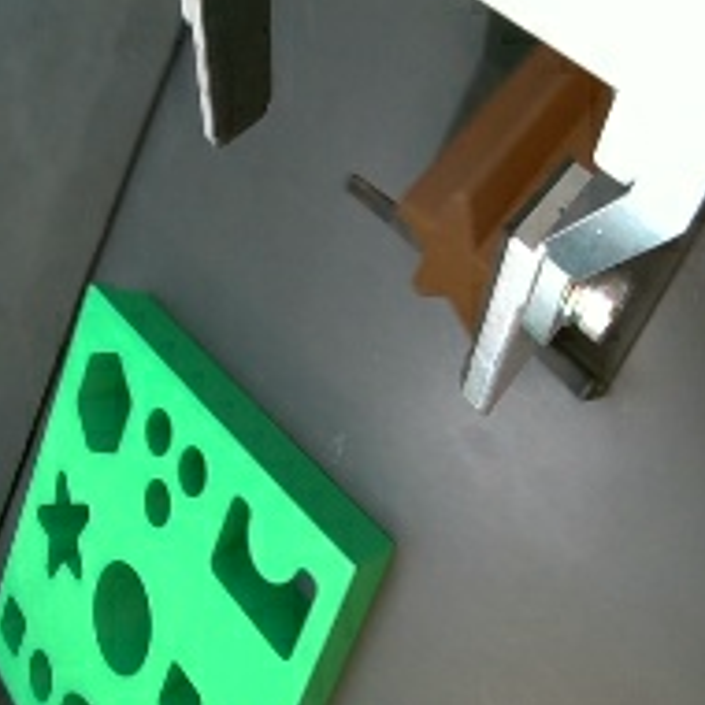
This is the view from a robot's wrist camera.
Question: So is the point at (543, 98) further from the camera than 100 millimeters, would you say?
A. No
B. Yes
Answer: B.

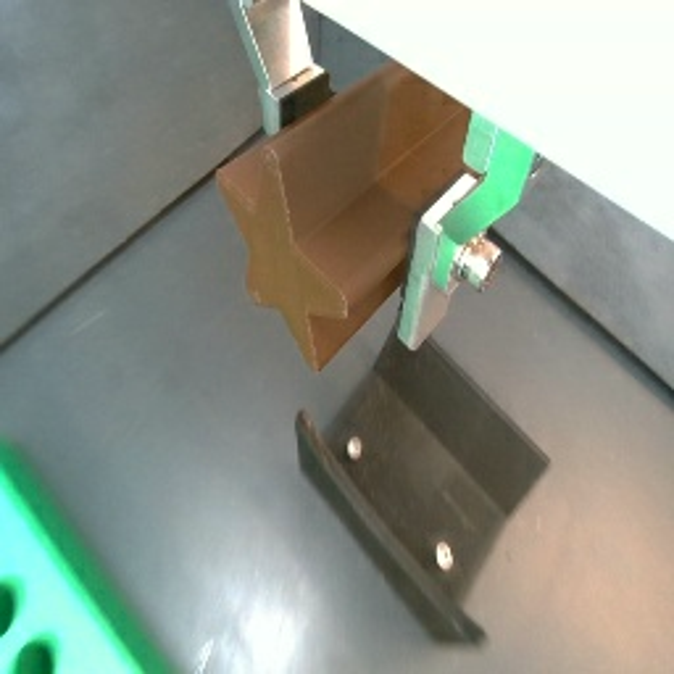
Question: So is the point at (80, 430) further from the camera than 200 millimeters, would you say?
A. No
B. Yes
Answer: B.

